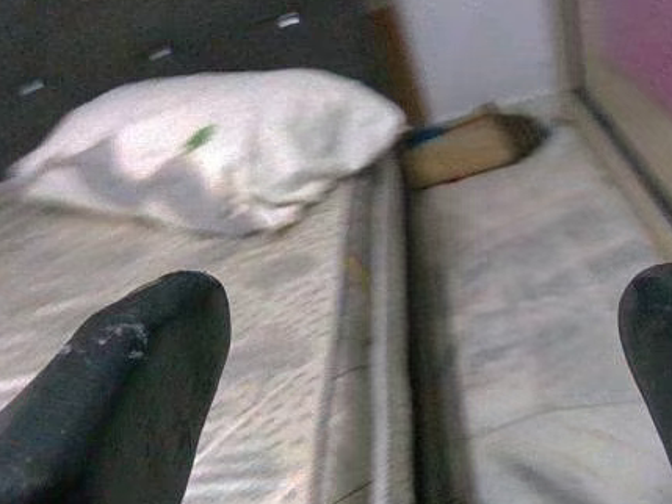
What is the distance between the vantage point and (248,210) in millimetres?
842

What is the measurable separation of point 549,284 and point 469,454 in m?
0.382

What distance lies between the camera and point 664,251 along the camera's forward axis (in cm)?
108.0

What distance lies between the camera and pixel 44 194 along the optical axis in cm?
110.5

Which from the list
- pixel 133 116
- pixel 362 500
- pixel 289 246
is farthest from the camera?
pixel 133 116

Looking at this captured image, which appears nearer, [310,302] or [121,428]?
[121,428]

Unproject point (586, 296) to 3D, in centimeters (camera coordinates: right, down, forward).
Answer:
(44.0, 7.9, 108.5)

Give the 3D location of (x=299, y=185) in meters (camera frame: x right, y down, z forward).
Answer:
(-0.048, -0.089, 0.866)

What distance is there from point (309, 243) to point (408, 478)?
12.45 inches

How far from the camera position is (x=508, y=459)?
2.918 feet

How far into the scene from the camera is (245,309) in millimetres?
734

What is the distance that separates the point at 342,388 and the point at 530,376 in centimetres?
50.1

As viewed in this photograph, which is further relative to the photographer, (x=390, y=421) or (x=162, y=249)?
(x=162, y=249)

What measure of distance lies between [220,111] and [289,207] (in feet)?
0.572

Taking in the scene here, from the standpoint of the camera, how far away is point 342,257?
0.763 m

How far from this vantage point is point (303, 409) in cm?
57.4

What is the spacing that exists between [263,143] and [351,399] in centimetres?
41.0

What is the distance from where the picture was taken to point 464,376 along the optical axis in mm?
1037

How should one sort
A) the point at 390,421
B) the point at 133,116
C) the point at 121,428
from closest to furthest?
the point at 121,428 → the point at 390,421 → the point at 133,116

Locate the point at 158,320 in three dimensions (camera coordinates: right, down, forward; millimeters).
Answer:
(-21, 8, 78)

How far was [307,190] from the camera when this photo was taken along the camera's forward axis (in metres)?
0.871

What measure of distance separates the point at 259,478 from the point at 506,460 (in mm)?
489

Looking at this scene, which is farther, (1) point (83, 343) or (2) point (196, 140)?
(2) point (196, 140)
